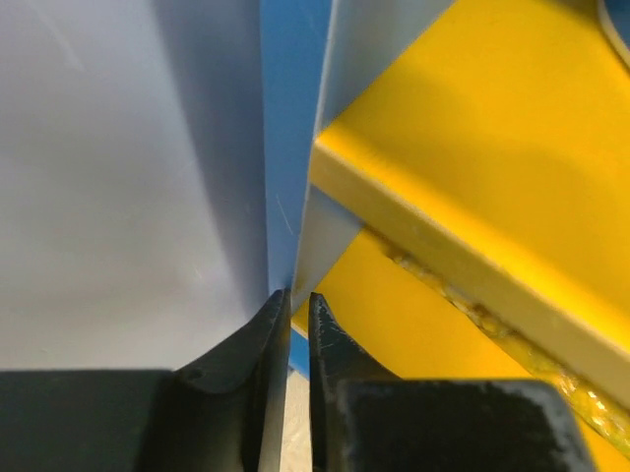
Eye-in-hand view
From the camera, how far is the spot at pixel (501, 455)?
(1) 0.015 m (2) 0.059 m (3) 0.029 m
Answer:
(3) 0.029 m
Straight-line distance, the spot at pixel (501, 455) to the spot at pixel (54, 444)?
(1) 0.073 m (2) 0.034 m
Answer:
(2) 0.034 m
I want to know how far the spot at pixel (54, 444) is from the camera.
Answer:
0.029 m
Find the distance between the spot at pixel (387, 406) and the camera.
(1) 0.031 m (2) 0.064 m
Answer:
(1) 0.031 m
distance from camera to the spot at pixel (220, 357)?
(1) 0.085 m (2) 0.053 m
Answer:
(1) 0.085 m
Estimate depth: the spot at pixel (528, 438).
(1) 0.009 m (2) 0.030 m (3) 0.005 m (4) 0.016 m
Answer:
(2) 0.030 m
